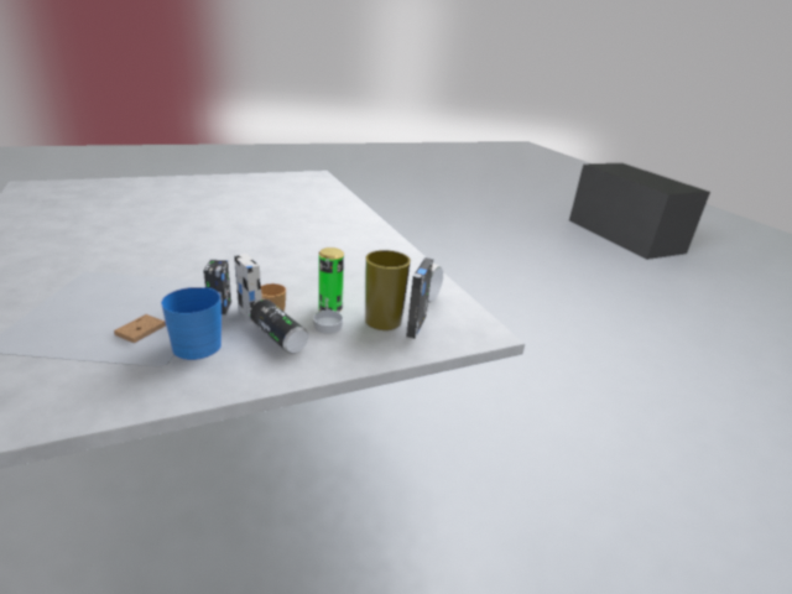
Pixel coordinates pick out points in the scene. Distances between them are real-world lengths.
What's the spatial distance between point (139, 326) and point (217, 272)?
0.170 m
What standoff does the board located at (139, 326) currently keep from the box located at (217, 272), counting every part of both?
0.081 m
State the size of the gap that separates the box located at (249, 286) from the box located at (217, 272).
0.018 m
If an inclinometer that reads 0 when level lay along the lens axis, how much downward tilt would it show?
28°
